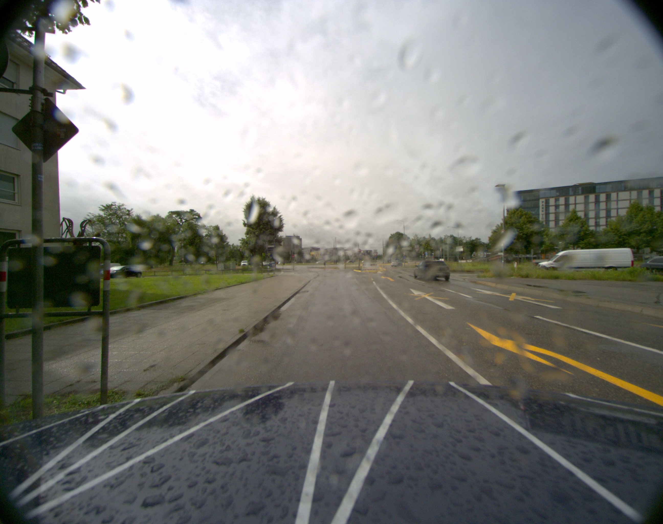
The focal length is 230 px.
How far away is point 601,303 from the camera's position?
24.8 feet

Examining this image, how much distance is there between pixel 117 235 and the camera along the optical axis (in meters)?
45.5

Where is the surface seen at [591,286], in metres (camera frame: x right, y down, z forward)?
(14.33, 1.19, 12.89)

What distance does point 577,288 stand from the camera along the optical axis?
1152cm

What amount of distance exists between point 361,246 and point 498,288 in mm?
24684

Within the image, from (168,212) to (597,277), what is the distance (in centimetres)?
6333

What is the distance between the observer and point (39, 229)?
1203 cm

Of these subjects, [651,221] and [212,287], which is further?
[651,221]

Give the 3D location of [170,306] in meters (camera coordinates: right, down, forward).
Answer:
(-5.81, 1.51, 8.36)

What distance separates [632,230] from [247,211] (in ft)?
242

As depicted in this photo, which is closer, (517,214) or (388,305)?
(388,305)

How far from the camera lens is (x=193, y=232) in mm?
47412

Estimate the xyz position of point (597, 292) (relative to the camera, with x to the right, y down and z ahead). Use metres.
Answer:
(11.25, 1.19, 9.91)

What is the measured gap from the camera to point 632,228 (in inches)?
1835

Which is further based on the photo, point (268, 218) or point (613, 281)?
point (268, 218)

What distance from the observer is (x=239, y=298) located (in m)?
10.2

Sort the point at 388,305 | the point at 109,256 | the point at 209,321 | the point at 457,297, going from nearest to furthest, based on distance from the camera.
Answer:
the point at 209,321, the point at 388,305, the point at 457,297, the point at 109,256

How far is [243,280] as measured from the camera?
17414 millimetres

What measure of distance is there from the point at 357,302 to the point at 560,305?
7074 mm

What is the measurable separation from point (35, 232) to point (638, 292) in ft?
93.2

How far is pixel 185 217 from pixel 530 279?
59001 millimetres

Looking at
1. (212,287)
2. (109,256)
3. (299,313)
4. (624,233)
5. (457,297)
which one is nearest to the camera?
(299,313)

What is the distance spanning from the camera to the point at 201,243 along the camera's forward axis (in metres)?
46.0
